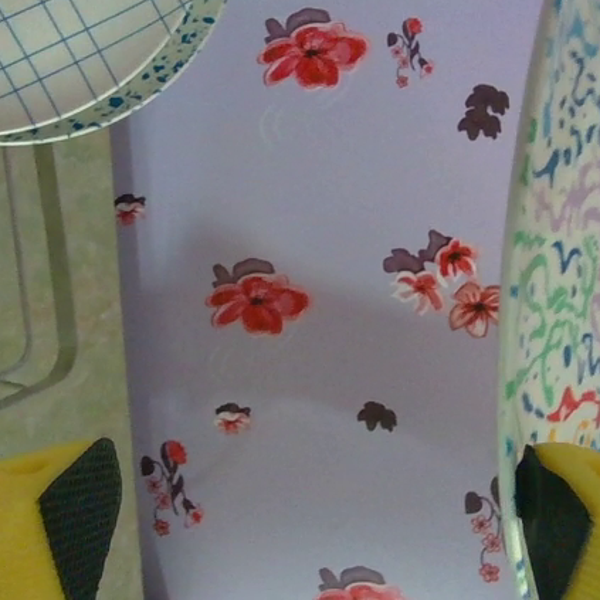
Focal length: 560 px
how much sideways and how much vertical for the gripper to target the speckled plate at pixel (206, 7)
A: left by 6.1 cm, down by 4.6 cm B: right by 6.1 cm, up by 4.6 cm C: right by 6.1 cm, down by 4.6 cm D: left by 6.1 cm, up by 4.6 cm
D
Tell me how far into the scene the speckled plate at pixel (206, 7) sits, measured from the camera.
A: 7.0 cm B: 14.3 cm C: 29.0 cm
C
